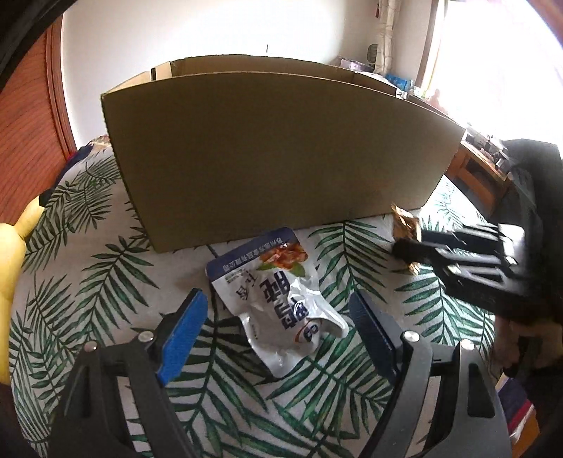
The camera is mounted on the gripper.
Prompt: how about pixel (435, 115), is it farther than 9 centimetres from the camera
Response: yes

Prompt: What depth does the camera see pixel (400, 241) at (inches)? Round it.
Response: 6 inches

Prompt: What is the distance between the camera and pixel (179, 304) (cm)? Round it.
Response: 13 centimetres

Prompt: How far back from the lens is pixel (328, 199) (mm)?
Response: 162 millimetres

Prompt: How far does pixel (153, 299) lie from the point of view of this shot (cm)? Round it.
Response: 12 centimetres

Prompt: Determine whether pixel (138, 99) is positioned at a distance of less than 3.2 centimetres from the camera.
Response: no

